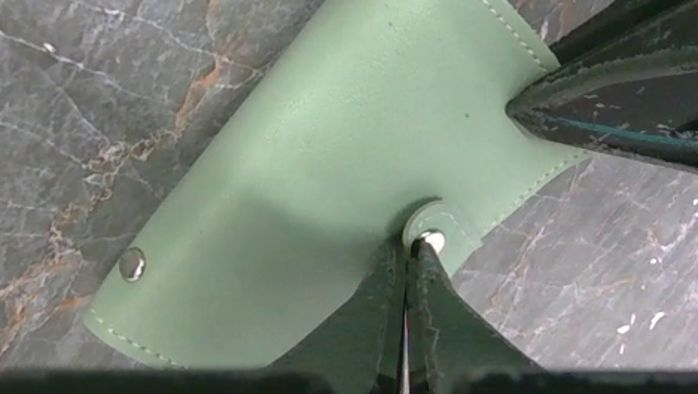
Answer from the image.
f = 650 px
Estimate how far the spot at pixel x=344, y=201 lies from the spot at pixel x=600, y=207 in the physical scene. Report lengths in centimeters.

Approximately 12.3 centimeters

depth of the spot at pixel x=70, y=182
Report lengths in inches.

Approximately 5.3 inches

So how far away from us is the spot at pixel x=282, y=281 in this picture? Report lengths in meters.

Approximately 0.150 meters

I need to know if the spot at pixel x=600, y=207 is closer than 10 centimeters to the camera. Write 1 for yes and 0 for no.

0

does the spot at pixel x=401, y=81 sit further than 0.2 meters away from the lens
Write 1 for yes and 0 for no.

0

